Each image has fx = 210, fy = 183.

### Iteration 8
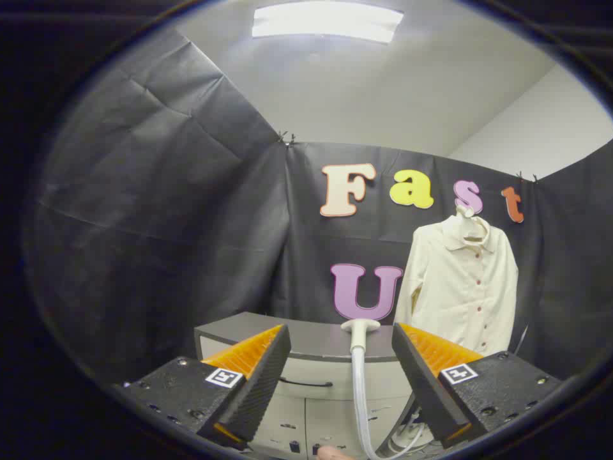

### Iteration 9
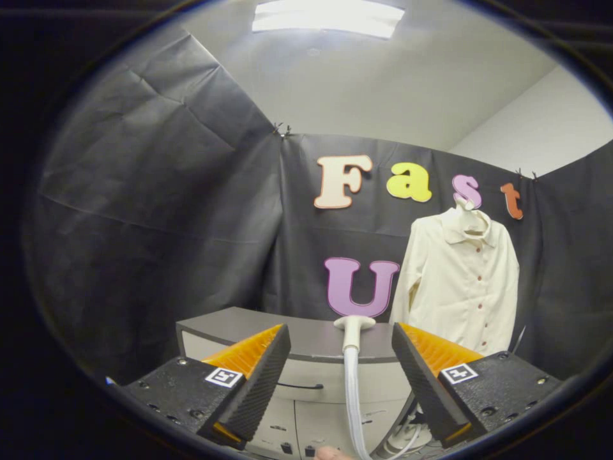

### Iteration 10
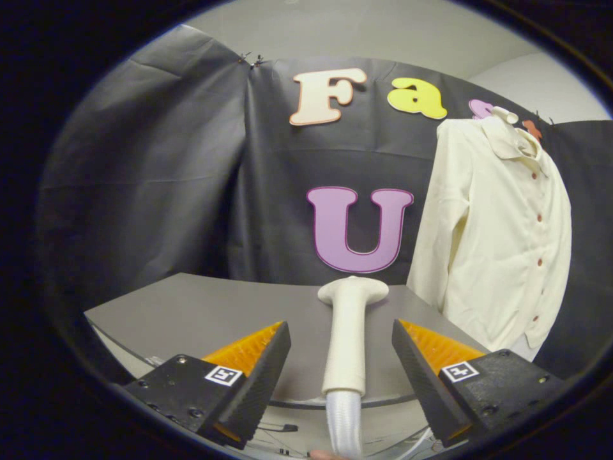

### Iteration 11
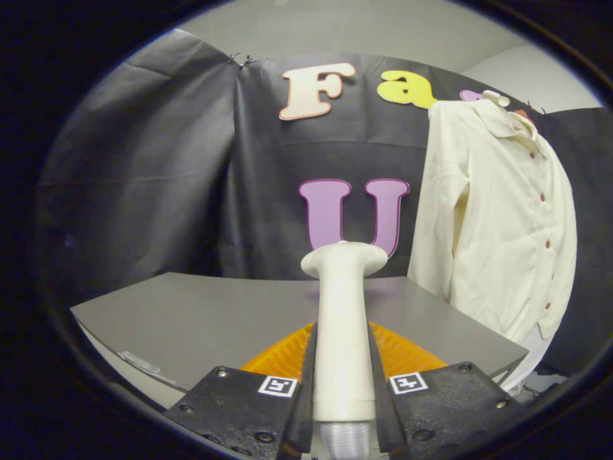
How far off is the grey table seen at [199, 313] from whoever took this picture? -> 23.0 cm.
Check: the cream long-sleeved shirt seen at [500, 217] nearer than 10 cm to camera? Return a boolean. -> False
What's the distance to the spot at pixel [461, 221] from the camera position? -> 21.9 cm.
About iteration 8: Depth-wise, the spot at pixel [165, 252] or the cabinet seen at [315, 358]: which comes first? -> The cabinet seen at [315, 358].
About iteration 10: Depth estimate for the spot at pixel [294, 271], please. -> 66.6 cm.
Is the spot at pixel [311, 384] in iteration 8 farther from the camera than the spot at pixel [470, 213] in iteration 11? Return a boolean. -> True
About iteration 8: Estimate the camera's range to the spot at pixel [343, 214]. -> 94.5 cm.
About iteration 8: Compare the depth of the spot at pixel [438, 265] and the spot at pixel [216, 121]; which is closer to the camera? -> The spot at pixel [438, 265].
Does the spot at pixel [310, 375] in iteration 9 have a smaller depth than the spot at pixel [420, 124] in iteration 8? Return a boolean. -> True
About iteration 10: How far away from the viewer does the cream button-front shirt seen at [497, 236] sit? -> 22.0 cm.
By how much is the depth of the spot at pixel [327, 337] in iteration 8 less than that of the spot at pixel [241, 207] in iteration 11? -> 12.2 cm.
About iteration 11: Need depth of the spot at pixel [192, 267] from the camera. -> 46.8 cm.
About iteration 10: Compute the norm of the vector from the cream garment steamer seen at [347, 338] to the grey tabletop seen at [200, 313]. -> 21.5 cm.
